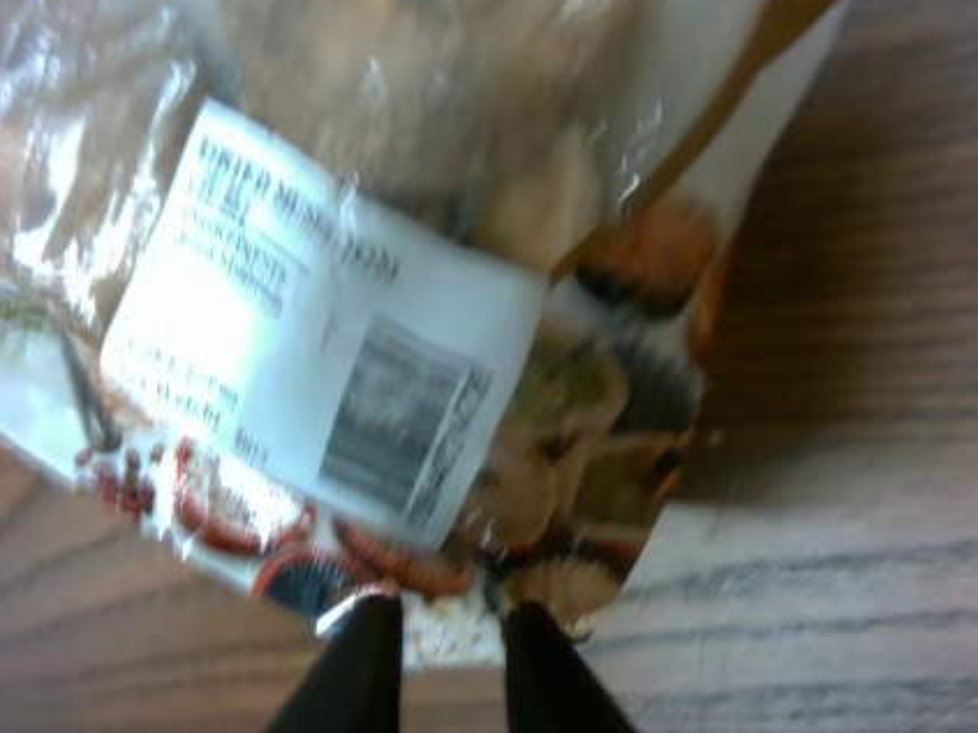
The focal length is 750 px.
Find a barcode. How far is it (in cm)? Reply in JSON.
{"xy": [417, 387], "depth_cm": 8.2}
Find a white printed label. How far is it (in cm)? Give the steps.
Position in the image: (320, 341)
Opposite edges: (254, 466), (381, 207)
Apparent span = sqrt((381 - 254)^2 + (466 - 207)^2) = 288 px
Physical span ≈ 3.3 cm
Depth = focal length * physical span / apparent span = 750 * 3.3 / 288 = 8.6 cm
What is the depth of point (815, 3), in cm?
8.3
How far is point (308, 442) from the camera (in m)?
0.085
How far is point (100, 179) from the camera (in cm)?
8.7
